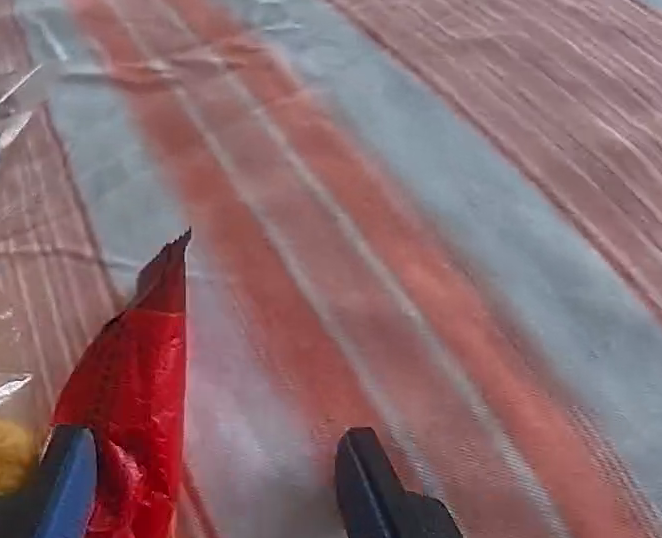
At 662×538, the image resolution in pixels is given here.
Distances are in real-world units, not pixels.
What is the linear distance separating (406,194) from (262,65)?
0.074m

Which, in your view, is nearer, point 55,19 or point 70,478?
point 70,478

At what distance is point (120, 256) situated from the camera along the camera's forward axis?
0.557ft

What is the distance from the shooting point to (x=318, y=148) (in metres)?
0.172

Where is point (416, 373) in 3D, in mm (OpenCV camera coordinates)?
(19, 23, 134)

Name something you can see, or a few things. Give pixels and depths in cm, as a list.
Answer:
- red pouch [128, 501]: 10.8 cm

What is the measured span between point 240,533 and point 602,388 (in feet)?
0.274

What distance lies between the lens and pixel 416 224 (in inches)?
5.99

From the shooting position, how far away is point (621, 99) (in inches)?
6.15

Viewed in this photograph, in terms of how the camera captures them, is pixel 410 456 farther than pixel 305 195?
No

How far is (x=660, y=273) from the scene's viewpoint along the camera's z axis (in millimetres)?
130

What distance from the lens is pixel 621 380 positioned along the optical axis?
12.1 cm

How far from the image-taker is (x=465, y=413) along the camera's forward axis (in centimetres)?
12.7

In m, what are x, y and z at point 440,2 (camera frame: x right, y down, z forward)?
(0.040, -0.088, 0.192)

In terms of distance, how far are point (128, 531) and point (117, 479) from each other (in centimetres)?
1.1

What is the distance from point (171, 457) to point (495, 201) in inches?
3.82

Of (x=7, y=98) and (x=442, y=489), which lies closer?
(x=442, y=489)

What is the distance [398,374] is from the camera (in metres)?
0.135
